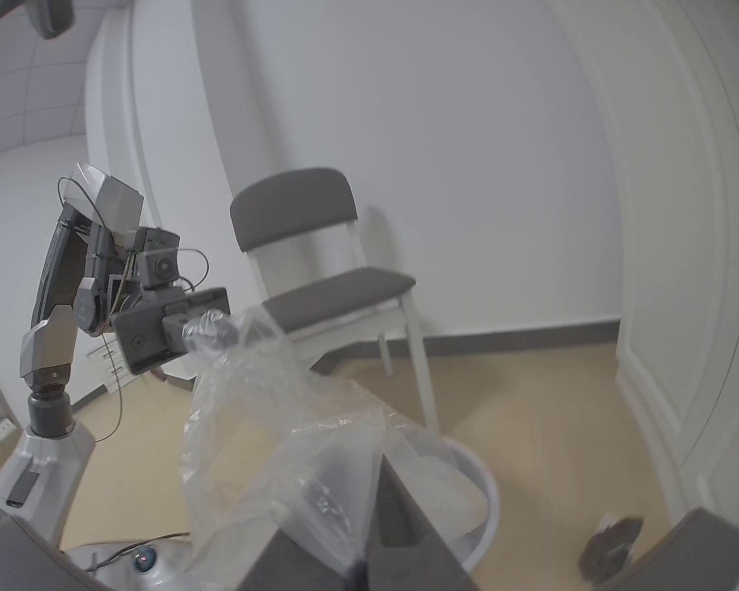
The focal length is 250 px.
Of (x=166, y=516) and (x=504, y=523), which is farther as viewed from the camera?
(x=166, y=516)

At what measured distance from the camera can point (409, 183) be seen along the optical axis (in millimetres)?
806

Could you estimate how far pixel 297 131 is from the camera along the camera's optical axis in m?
0.87

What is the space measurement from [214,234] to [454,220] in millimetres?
867

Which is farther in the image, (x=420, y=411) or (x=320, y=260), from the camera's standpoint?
(x=320, y=260)

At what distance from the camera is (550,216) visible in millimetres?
665

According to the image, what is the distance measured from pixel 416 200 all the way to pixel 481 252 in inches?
10.82

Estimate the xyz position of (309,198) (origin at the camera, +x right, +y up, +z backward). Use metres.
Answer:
(-0.183, 0.302, -0.737)

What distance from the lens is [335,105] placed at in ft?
2.59

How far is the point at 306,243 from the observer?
1029mm

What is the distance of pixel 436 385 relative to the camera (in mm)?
801

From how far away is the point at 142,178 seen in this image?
91.7cm

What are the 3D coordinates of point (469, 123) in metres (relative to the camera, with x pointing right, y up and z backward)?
(0.313, 0.534, -0.665)

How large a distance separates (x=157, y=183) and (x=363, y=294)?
122.4cm

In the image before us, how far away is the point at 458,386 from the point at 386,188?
28.08 inches

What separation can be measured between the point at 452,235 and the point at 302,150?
0.66 m

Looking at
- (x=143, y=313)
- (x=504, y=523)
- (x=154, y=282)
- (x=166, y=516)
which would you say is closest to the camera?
(x=143, y=313)

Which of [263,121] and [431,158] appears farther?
[263,121]

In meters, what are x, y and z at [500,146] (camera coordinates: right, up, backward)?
(0.399, 0.455, -0.656)

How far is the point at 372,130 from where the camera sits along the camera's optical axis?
2.567ft

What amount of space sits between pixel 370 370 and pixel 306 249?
1.903 feet

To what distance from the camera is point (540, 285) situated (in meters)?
0.74

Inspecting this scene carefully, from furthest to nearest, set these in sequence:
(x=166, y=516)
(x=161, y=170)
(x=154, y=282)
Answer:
(x=161, y=170)
(x=166, y=516)
(x=154, y=282)
